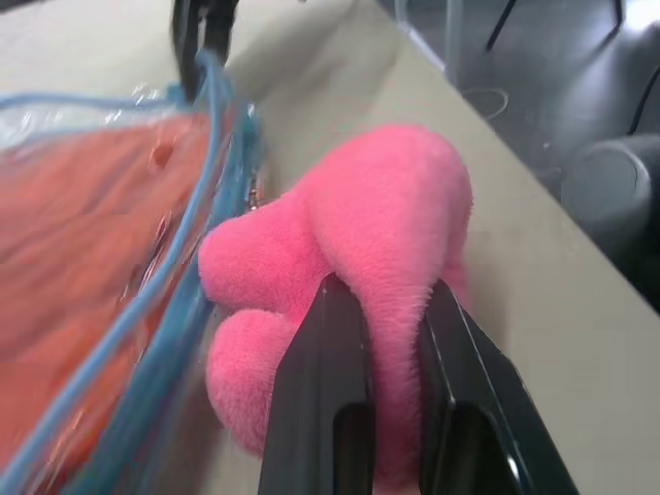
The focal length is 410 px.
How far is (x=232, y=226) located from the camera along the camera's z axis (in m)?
0.113

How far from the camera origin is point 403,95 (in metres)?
0.229

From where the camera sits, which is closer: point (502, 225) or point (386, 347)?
point (386, 347)

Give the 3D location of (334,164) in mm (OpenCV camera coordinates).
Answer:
(1, -21, 100)

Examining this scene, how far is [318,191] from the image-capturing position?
3.83 inches

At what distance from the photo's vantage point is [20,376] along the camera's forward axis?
0.416ft

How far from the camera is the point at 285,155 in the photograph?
0.679ft

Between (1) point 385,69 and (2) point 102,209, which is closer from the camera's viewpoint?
(2) point 102,209

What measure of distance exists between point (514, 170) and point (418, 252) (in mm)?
120

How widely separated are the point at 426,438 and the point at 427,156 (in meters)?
0.058

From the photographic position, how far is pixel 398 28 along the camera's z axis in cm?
29.1

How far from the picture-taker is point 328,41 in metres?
0.293

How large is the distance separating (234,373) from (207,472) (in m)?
0.045

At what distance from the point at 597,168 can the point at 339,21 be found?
9.50 inches

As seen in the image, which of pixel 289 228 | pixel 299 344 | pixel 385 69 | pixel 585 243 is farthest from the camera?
pixel 385 69

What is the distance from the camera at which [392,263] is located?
71 millimetres

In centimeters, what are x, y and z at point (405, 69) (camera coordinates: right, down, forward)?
(4.7, -11.1, 24.9)

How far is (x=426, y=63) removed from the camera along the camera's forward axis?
0.822 ft

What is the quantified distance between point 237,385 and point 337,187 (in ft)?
0.153

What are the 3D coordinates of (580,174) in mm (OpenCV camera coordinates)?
(222, -67, 357)

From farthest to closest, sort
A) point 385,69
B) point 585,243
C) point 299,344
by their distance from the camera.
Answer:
point 385,69 > point 585,243 > point 299,344
